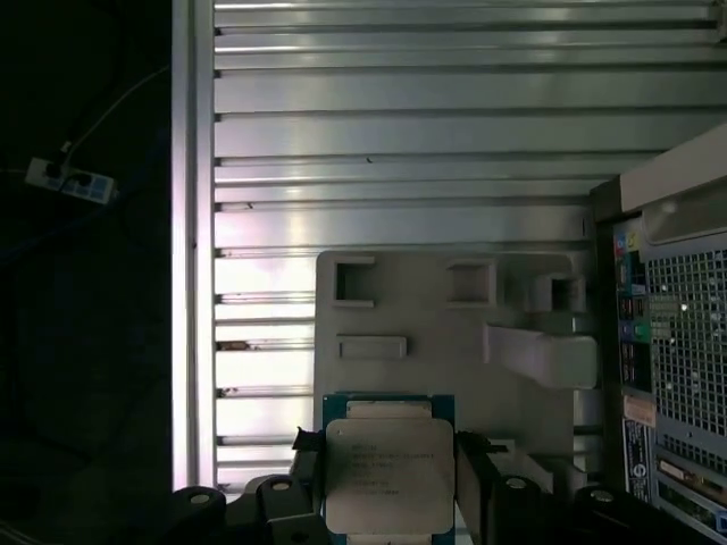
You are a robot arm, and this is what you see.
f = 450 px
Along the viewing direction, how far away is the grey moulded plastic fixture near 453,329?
37.6cm
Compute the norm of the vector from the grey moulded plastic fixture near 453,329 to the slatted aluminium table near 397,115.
19.2cm
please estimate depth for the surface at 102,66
121.0cm
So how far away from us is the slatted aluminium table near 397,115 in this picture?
39.4cm
